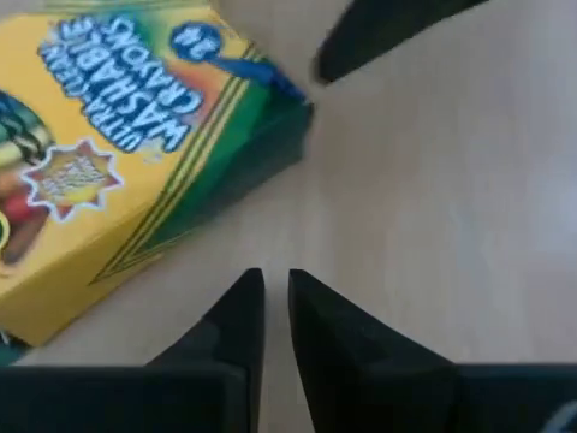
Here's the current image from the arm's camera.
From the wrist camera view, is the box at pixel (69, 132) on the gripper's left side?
yes
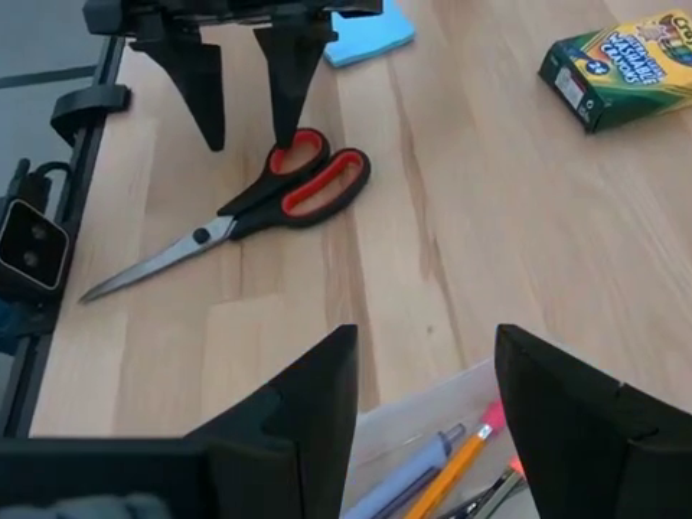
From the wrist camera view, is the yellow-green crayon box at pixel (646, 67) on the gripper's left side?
no
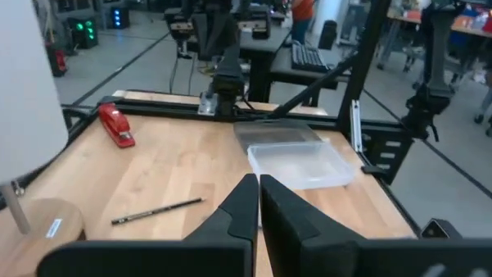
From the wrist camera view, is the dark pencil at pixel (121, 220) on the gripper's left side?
yes
